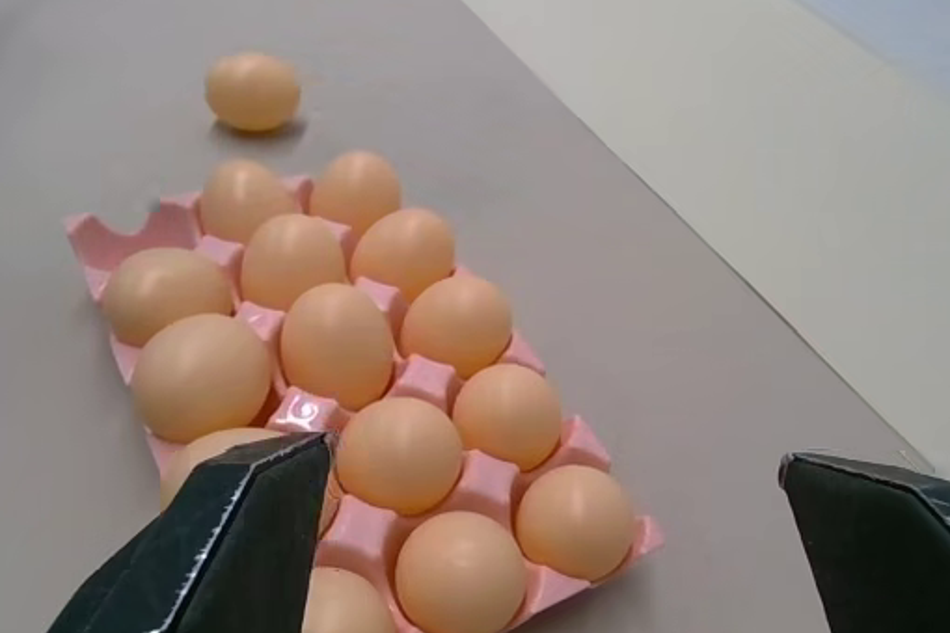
**Question:** Is the carton @ 155,228 farther from the camera than the loose egg @ 252,90, or is it the other way around?
**Answer:** the loose egg

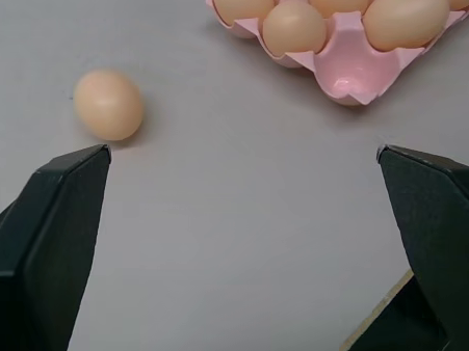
**Question:** Is the loose egg @ 109,104 farther from the camera than the carton @ 346,75, or is it the other way around?
**Answer:** the carton

